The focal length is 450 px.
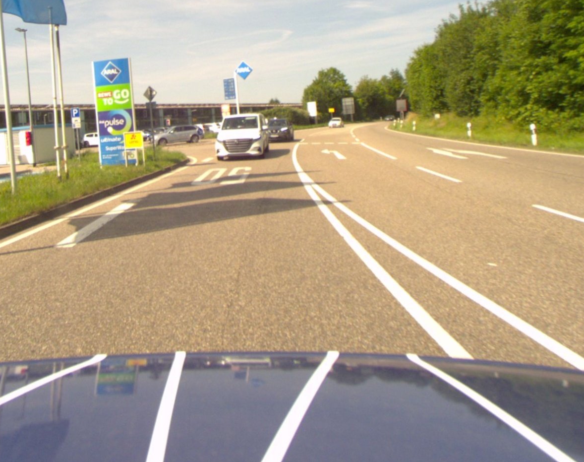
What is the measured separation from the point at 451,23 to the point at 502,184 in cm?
3397

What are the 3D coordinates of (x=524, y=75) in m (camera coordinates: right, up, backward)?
(12.46, 8.85, -27.81)

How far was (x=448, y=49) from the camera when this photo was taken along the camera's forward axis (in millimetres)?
39797

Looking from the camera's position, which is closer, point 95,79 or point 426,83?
point 95,79

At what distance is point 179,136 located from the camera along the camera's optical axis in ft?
125

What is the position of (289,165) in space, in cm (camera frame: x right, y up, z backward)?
(-24, 229, -1626)

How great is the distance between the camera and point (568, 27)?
2212 cm

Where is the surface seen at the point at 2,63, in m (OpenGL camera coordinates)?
(-5.73, 3.15, -7.47)

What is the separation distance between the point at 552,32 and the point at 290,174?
18.4 metres

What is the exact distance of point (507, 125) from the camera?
31.8 meters

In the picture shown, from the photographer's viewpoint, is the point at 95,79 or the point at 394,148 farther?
the point at 394,148

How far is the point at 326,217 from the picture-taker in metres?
8.03

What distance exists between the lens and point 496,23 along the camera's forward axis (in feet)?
112

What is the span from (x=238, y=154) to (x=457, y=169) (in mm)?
7517

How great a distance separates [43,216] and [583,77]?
23.3 meters

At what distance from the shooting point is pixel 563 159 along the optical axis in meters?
18.2

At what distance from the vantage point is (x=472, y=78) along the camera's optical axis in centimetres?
3737

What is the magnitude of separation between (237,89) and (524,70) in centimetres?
2802

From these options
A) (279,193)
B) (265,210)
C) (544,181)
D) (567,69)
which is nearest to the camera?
(265,210)

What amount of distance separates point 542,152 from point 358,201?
1429 centimetres

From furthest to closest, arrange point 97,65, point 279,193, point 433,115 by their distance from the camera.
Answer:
1. point 433,115
2. point 97,65
3. point 279,193

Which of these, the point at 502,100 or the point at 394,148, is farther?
the point at 502,100

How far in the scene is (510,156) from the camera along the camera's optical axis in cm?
1909
